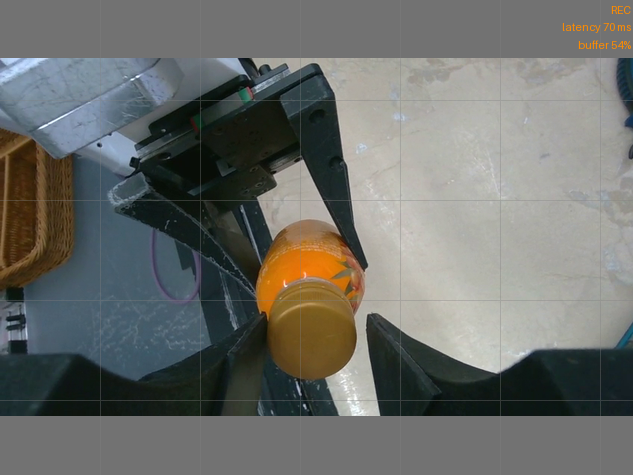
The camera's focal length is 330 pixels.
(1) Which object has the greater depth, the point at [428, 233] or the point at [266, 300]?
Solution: point at [428, 233]
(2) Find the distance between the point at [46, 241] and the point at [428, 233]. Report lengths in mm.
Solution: 654
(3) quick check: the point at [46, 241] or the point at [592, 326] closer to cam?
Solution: point at [592, 326]
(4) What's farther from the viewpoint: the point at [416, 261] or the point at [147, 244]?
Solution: point at [147, 244]
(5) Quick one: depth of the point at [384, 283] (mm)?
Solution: 426
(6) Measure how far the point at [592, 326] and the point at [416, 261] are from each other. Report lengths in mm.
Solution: 195
